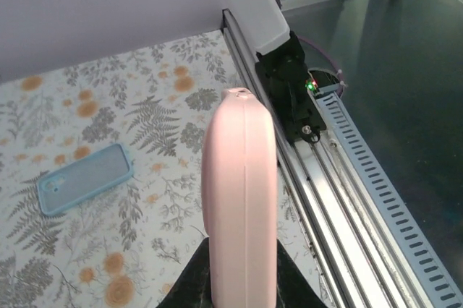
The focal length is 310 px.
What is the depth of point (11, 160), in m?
0.56
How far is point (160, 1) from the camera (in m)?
0.69
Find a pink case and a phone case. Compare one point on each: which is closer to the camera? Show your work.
Pink case: at (240, 160), depth ≈ 6.1 cm
Phone case: at (71, 184), depth ≈ 51.7 cm
Compare the depths: 6.1 < 51.7
Answer: pink case
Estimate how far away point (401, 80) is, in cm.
57.8
